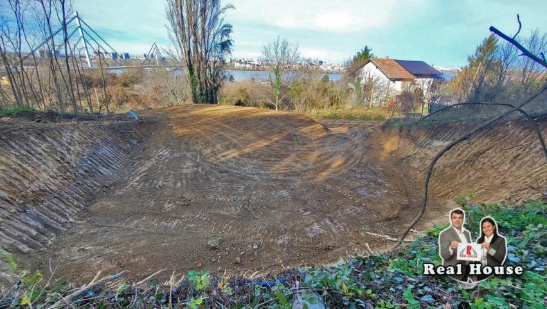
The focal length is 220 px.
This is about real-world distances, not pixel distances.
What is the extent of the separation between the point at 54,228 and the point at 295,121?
966cm

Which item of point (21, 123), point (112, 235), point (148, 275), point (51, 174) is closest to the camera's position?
point (148, 275)

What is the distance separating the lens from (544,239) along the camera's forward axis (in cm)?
166

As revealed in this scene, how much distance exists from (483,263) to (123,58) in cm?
3276

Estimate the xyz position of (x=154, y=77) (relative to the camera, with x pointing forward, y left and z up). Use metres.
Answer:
(20.20, 10.85, 7.01)

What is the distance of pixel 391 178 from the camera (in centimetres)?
632

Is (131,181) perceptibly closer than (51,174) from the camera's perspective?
No

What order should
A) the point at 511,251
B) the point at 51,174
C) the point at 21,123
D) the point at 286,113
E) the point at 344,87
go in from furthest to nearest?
the point at 344,87
the point at 286,113
the point at 21,123
the point at 51,174
the point at 511,251

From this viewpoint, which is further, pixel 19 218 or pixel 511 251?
pixel 19 218

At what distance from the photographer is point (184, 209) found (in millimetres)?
4578

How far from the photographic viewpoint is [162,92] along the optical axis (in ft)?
63.4

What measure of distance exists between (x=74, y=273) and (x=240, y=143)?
595 cm

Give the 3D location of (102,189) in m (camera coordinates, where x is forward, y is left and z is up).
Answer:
(5.17, 3.99, -0.82)

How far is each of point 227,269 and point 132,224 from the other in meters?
2.14

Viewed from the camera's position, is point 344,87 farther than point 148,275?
Yes

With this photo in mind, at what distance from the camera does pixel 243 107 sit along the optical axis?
13.9m

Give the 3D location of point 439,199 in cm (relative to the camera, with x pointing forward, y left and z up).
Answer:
(514, -385, -104)

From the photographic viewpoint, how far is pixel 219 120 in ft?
36.5

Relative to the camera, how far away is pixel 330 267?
204 centimetres

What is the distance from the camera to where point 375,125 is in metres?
12.9

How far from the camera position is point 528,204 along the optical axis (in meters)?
2.73

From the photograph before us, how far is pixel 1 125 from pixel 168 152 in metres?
3.58

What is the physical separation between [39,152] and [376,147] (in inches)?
404
